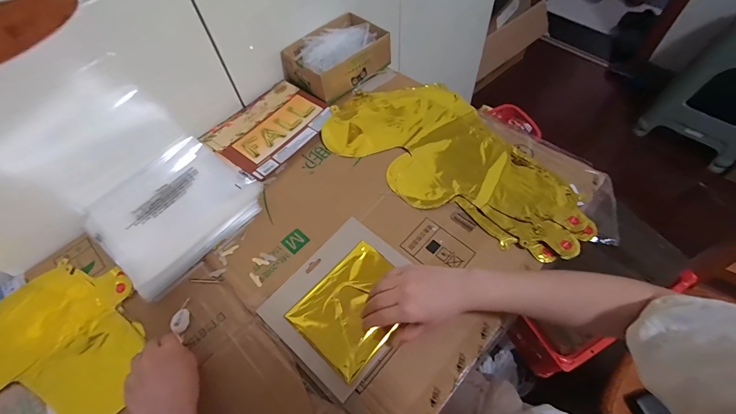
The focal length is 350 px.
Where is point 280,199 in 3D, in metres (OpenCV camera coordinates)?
(-0.144, -0.013, 0.571)

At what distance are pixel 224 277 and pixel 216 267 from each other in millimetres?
24

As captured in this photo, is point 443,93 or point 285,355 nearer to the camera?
point 285,355

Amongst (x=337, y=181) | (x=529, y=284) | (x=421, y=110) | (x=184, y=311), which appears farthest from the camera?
(x=421, y=110)

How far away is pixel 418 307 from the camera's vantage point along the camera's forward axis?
39.7 cm

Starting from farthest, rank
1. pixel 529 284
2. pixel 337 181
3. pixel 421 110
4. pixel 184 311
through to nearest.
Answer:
1. pixel 421 110
2. pixel 337 181
3. pixel 184 311
4. pixel 529 284

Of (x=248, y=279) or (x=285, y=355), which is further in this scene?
(x=248, y=279)

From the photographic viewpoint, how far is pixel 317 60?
0.681 meters

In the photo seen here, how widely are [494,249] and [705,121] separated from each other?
182.3 centimetres

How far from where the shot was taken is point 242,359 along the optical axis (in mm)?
443

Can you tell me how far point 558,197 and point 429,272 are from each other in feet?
0.915

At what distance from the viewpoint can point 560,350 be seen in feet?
2.194

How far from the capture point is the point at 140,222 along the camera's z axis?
54.0 cm

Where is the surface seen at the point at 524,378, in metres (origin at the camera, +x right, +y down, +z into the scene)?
(0.508, 0.559, 1.126)

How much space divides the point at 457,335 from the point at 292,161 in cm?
39.1

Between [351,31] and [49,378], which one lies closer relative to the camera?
[49,378]

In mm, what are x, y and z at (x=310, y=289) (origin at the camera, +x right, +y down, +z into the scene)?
(-80, 115, 481)

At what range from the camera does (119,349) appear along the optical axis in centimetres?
45.8

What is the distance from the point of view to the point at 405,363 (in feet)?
1.418

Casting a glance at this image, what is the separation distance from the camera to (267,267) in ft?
1.675

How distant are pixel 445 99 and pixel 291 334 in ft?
1.642

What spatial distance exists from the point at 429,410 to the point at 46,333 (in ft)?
1.731

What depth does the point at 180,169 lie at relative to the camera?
0.607 meters
